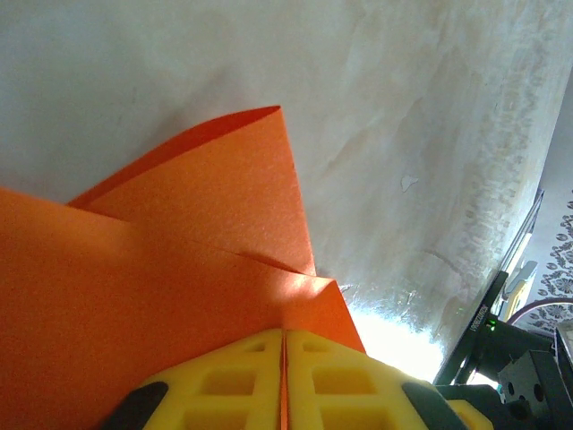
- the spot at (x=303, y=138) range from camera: 8 cm
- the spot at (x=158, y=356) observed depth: 6 cm
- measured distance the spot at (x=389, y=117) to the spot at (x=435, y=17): 4 cm
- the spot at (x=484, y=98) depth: 18 cm
